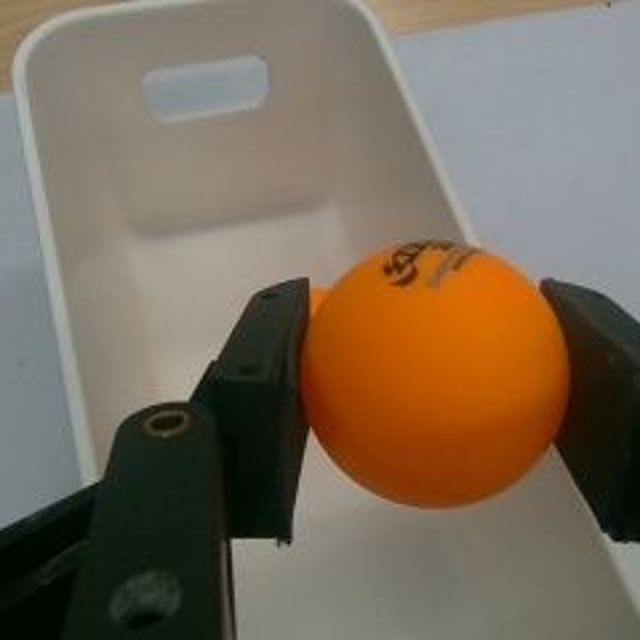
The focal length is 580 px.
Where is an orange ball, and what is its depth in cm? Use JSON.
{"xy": [441, 430], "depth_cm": 7.7}
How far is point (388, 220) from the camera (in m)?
0.198
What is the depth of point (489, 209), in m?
0.265
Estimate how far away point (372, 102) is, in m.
0.180
